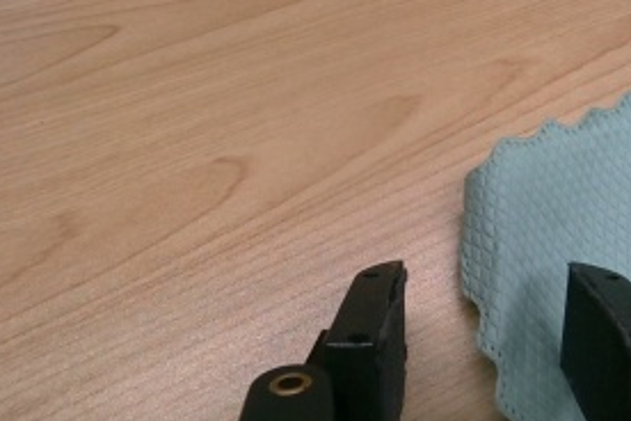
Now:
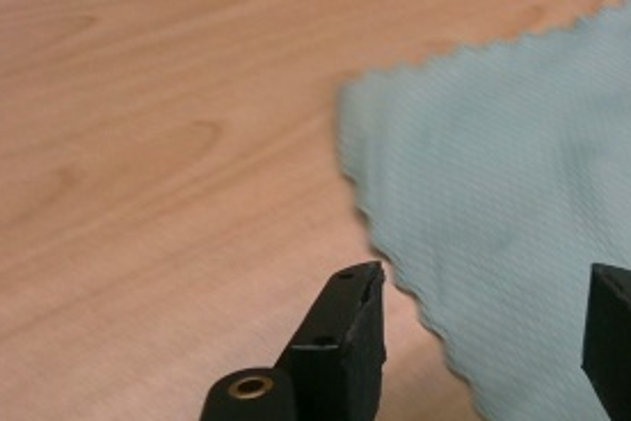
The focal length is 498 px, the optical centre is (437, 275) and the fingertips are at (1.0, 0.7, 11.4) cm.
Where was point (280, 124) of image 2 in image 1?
[318, 164]
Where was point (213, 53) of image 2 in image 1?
[247, 72]
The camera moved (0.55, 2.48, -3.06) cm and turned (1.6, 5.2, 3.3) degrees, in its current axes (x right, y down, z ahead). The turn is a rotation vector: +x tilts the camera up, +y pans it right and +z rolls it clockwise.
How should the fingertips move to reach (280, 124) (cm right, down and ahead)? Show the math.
In image 1: (318, 164)
Lens distortion: small
Without the rotation = (318, 164) rotated by (-1.6, -5.2, -3.3) degrees = (264, 184)
Shift in y = 184 - 124 = 60 px
Pixels from centre = 184 - 275 = -91 px
Depth = (focal length · move down - pixels from centre · move ahead) / shift = (498 · 2.48 - (-91) · (-3.06)) / 60 = (1235.04 - 278.46) / 60 = 956.58 / 60 = 15.9 cm
Right of the camera = (x - centre x) · depth / focal length = (280 - 437) · 15.9 / 498 = -5.0 cm
Down from the camera = (y - centre y) · depth / focal length = (124 - 275) · 15.9 / 498 = -4.8 cm
From the fingertips = (right, down, depth) - fingertips = (-5.0, -4.8, 15.9) - (1.0, 0.7, 11.4) = (-6.0, -5.5, 4.5) cm
Is that point where the fingertips would close? no
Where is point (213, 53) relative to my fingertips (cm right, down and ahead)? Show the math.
In image 1: (247, 72)
Lens distortion: small
Without the rotation = (247, 72) rotated by (-1.6, -5.2, -3.3) degrees = (184, 93)
Shift in y = 93 - 53 = 40 px
Pixels from centre = 93 - 275 = -182 px
Depth = (focal length · move down - pixels from centre · move ahead) / shift = (498 · 2.48 - (-182) · (-3.06)) / 40 = (1235.04 - 556.92) / 40 = 678.12 / 40 = 17.0 cm
Right of the camera = (x - centre x) · depth / focal length = (213 - 437) · 17.0 / 498 = -7.6 cm
Down from the camera = (y - centre y) · depth / focal length = (53 - 275) · 17.0 / 498 = -7.6 cm
From the fingertips = (right, down, depth) - fingertips = (-7.6, -7.6, 17.0) - (1.0, 0.7, 11.4) = (-8.6, -8.3, 5.6) cm
Is that point where the fingertips would close? no
